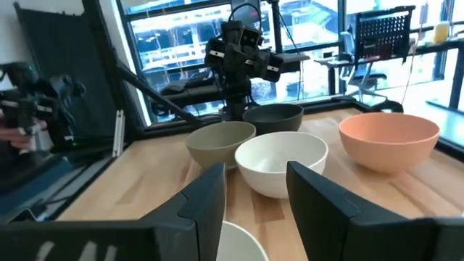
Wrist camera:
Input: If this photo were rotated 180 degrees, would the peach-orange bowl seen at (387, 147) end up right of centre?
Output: No.
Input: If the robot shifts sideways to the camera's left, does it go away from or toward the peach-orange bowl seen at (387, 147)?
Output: Away from.
